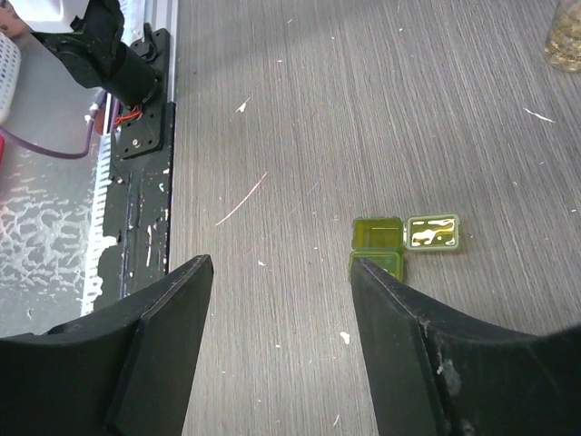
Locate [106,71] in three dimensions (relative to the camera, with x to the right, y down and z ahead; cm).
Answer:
(-20.6, -17.4, 40.7)

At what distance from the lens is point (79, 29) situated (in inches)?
13.90

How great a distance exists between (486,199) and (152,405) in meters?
0.28

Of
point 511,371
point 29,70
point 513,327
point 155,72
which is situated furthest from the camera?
point 29,70

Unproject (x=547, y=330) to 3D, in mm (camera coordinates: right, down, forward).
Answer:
(183, 75, 246)

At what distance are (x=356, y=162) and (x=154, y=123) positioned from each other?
0.27 meters

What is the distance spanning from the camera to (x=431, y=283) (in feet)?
0.93

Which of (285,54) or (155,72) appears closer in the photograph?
(285,54)

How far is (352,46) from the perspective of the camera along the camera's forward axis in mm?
381

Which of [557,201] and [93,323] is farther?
[557,201]

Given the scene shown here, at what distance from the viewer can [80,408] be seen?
0.06 meters

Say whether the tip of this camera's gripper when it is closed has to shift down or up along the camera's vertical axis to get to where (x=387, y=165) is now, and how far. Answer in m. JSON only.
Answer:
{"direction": "up", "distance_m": 0.070}

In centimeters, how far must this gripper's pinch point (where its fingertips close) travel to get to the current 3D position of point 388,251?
15.8

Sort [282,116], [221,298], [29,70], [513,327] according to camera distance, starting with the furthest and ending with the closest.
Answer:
[29,70] > [282,116] > [221,298] > [513,327]

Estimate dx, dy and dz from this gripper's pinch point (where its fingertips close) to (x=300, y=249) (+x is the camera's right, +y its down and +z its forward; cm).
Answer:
(1.6, 0.8, 19.0)

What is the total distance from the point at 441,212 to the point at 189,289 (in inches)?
9.56

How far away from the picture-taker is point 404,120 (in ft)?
1.09

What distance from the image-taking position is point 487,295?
0.27 metres

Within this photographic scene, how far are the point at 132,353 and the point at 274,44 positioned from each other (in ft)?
1.41

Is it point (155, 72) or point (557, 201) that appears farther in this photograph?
point (155, 72)

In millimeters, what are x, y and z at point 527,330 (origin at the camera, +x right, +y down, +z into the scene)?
(172, 77, 251)

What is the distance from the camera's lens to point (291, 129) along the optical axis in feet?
1.25

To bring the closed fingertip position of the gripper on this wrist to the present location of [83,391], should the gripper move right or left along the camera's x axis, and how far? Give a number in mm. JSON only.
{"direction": "left", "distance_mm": 32}

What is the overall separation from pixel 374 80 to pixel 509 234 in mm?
194

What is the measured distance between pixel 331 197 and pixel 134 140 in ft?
0.92

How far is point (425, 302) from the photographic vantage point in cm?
9.3

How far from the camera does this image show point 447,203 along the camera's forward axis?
29.7 centimetres
